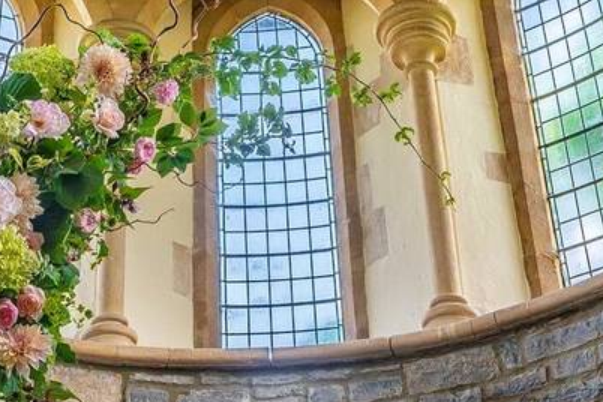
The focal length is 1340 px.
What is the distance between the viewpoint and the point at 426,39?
9127 mm

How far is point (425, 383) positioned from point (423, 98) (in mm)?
2103

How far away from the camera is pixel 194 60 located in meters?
3.01

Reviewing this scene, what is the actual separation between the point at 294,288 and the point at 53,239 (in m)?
6.75

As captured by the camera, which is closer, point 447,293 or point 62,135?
point 62,135

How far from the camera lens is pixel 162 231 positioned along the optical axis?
9.28 metres

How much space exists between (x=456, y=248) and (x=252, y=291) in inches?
65.9

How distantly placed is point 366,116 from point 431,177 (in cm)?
127

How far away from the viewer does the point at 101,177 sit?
2761 mm

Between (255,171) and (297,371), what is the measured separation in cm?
230

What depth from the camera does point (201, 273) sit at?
9381 millimetres

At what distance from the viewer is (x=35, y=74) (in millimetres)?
2917

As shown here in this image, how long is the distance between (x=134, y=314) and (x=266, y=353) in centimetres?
121

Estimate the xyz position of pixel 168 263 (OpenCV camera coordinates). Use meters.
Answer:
(-0.91, 0.42, 9.25)

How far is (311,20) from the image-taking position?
10.4 metres

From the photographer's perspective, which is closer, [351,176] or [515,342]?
[515,342]

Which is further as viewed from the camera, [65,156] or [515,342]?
[515,342]

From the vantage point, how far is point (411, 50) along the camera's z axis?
30.0 ft

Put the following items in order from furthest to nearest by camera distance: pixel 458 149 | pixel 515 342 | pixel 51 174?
1. pixel 458 149
2. pixel 515 342
3. pixel 51 174

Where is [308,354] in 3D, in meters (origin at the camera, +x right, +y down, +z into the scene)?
(0.04, 0.90, 8.02)

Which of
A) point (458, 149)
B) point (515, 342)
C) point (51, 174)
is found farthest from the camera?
point (458, 149)

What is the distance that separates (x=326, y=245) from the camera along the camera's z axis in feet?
31.6

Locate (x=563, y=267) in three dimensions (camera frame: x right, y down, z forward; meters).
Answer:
(1.73, 0.44, 8.93)
